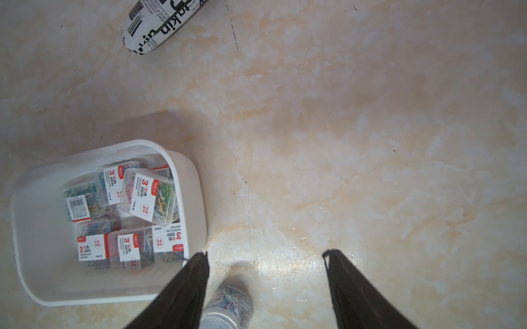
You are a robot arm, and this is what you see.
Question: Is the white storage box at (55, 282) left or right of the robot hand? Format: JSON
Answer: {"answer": "left"}

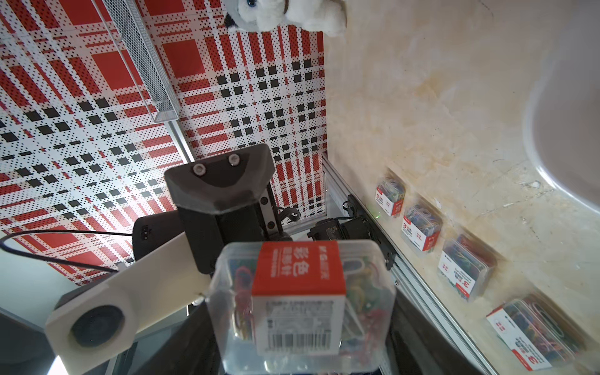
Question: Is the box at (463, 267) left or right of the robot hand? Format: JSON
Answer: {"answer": "right"}

